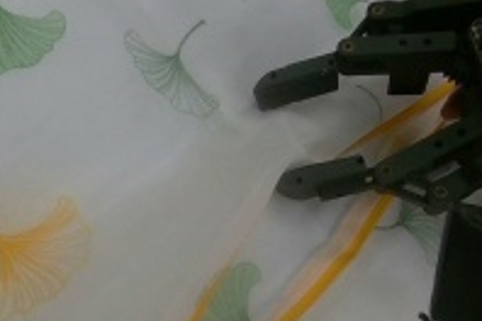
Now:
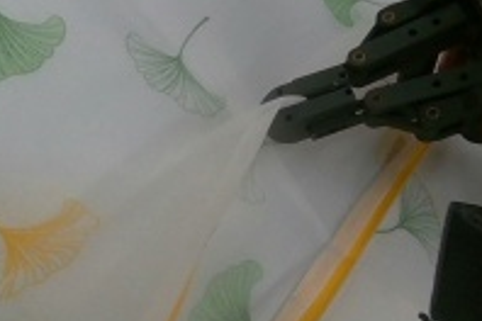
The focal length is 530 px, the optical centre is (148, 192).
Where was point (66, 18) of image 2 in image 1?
[67, 12]
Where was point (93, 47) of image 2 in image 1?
[94, 41]
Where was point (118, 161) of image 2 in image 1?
[116, 154]
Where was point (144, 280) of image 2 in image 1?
[140, 273]
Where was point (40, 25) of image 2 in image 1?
[41, 19]
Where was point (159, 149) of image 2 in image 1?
[157, 143]
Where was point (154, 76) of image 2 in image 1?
[154, 72]
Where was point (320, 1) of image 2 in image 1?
[320, 1]
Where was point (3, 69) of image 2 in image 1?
[3, 61]
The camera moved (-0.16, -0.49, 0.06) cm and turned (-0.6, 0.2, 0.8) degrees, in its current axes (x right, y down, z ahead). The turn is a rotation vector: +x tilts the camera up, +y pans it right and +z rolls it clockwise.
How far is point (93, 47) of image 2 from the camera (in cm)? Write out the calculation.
Match in image 1: (94, 41)
Lens distortion: small
Without the rotation = (94, 41) rotated by (0.6, -0.2, -0.8) degrees = (90, 36)
Disparity in y = 36 - 47 = -11 px
Pixels from centre = 36 - 192 = -156 px
Depth = (focal length × move down - pixels from centre × move ahead) / disparity = (530 × (-0.49) - (-156) × 0.06) / (-11) = (-259.7 - (-9.36)) / (-11) = -250.34 / (-11) = 22.8 cm
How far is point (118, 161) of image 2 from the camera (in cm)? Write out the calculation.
Match in image 1: (116, 154)
Lens distortion: small
Without the rotation = (116, 154) rotated by (0.6, -0.2, -0.8) degrees = (114, 149)
Disparity in y = 149 - 161 = -12 px
Pixels from centre = 149 - 192 = -43 px
Depth = (focal length × move down - pixels from centre × move ahead) / disparity = (530 × (-0.49) - (-43) × 0.06) / (-12) = (-259.7 - (-2.58)) / (-12) = -257.12 / (-12) = 21.4 cm
